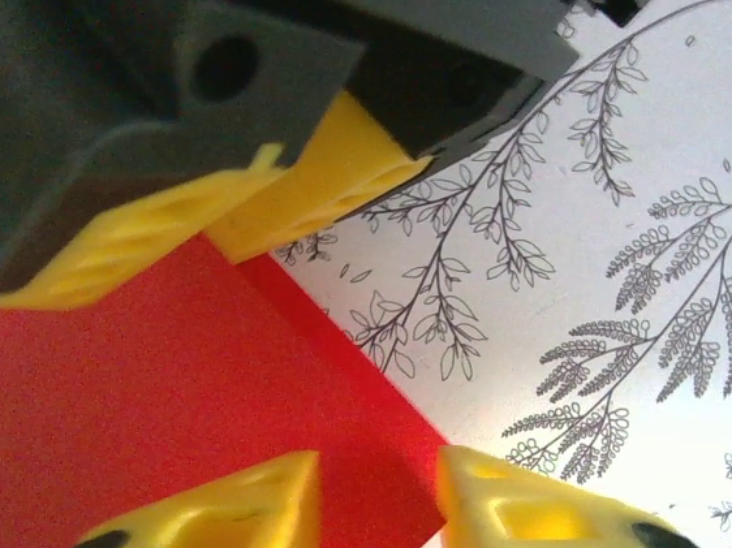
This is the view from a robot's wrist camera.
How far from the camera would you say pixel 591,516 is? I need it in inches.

2.6 in.

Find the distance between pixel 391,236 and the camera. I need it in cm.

12.7 cm.

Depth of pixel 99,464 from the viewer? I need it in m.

0.119 m.

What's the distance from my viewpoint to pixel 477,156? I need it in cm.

12.9 cm.

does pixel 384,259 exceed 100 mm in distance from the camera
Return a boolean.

True

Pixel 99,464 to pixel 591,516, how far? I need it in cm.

10.9 cm.

